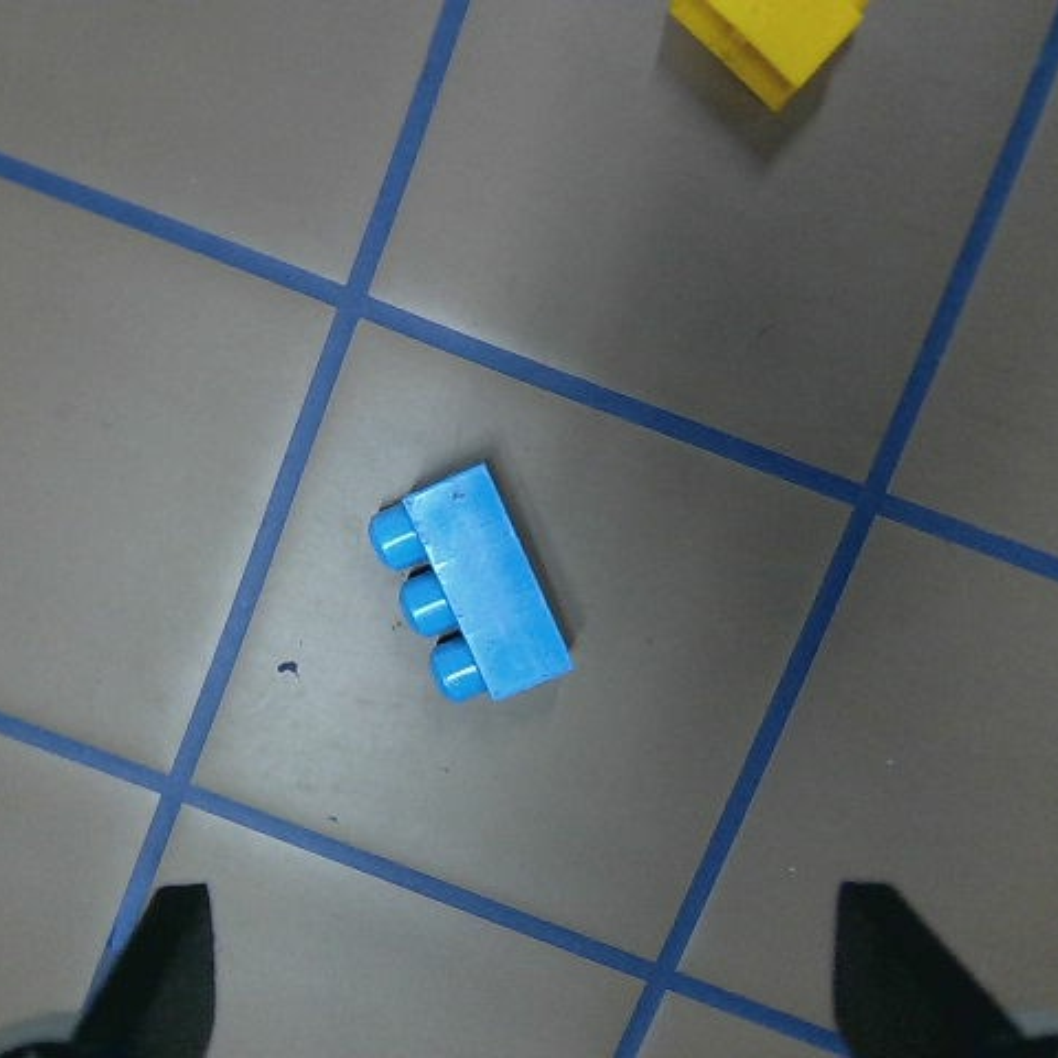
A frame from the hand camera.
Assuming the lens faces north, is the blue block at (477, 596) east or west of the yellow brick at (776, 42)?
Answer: West.
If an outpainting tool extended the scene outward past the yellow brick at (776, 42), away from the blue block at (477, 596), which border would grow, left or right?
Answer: Right.
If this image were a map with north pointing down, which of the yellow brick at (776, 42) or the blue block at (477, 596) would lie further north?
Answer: The blue block.
